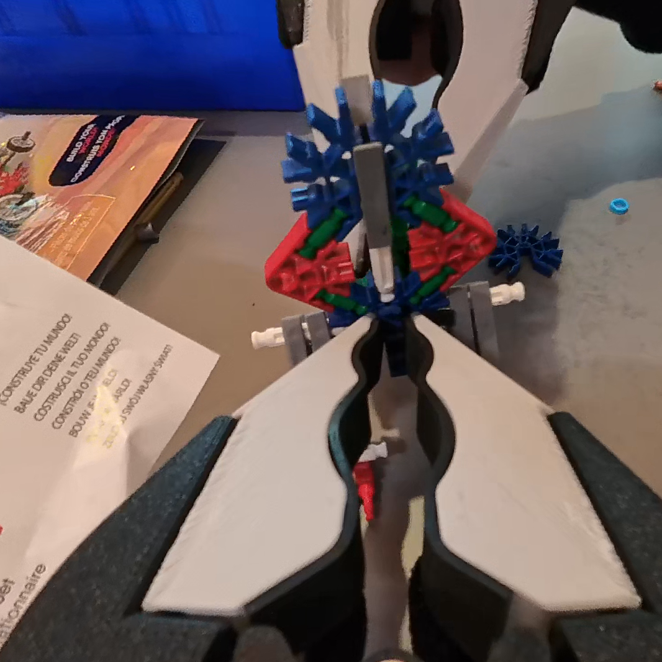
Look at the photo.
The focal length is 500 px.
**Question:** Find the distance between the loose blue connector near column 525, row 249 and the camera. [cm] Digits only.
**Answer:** 24.7

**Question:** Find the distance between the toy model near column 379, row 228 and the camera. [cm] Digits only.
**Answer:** 11.8

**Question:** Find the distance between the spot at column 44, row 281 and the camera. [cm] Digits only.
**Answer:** 13.1

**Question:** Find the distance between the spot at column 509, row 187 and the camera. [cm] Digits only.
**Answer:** 28.7

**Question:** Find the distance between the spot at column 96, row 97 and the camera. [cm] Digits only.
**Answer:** 39.9

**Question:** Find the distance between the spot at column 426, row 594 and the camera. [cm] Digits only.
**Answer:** 7.6

